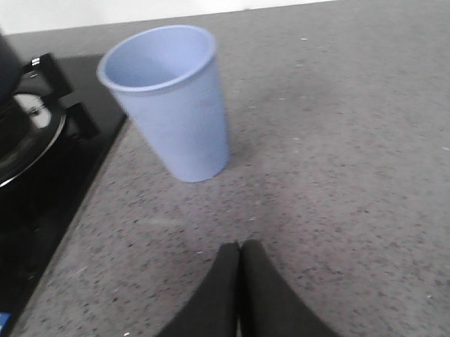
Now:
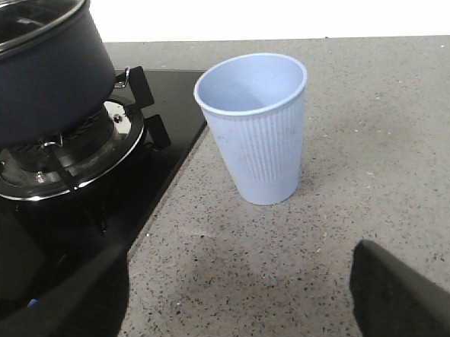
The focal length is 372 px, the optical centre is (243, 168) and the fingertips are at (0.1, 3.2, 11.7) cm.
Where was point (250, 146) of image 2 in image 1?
[168, 121]
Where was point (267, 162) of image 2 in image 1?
[190, 137]
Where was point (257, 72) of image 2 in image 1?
[167, 46]
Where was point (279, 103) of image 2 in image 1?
[189, 74]
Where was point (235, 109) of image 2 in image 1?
[144, 85]
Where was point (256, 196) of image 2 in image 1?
[186, 174]
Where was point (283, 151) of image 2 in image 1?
[204, 124]
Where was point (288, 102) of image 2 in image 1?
[198, 72]
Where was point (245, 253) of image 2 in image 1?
[180, 232]
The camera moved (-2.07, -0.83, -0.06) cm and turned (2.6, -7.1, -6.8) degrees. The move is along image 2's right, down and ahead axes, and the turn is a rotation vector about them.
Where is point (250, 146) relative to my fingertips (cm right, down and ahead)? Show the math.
Match in image 1: (168, 121)
Lens distortion: small
Corrected for the turn = (168, 121) rotated by (-2.6, 7.1, 6.8) degrees = (220, 133)
Parallax in x = 220 - 250 = -30 px
Pixels from centre = 220 - 243 = -23 px
Depth = (focal length * move right - pixels from centre * move ahead) / parallax = (372 * (-2.07) - (-23) * (-0.06)) / (-30) = (-770.04 - 1.38) / (-30) = -771.42 / (-30) = 25.7 cm
Right of the camera = (x - centre x) * depth / focal length = (250 - 243) * 25.7 / 372 = 0.5 cm
Down from the camera = (y - centre y) * depth / focal length = (146 - 168) * 25.7 / 372 = -1.5 cm
From the fingertips = (right, down, depth) - fingertips = (0.5, -1.5, 25.7) - (0.1, 3.2, 11.7) = (0.4, -4.7, 14.0) cm
Would closing now pinch that exact spot? no
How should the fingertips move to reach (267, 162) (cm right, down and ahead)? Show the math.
Match in image 1: (190, 137)
Lens distortion: small
Corrected for the turn = (190, 137) rotated by (-2.6, 7.1, 6.8) degrees = (239, 151)
Parallax in x = 239 - 267 = -28 px
Pixels from centre = 239 - 243 = -4 px
Depth = (focal length * move right - pixels from centre * move ahead) / parallax = (372 * (-2.07) - (-4) * (-0.06)) / (-28) = (-770.04 - 0.24) / (-28) = -770.28 / (-28) = 27.5 cm
Right of the camera = (x - centre x) * depth / focal length = (267 - 243) * 27.5 / 372 = 1.8 cm
Down from the camera = (y - centre y) * depth / focal length = (162 - 168) * 27.5 / 372 = -0.4 cm
From the fingertips = (right, down, depth) - fingertips = (1.8, -0.4, 27.5) - (0.1, 3.2, 11.7) = (1.7, -3.6, 15.8) cm
Would closing now pinch that exact spot? no
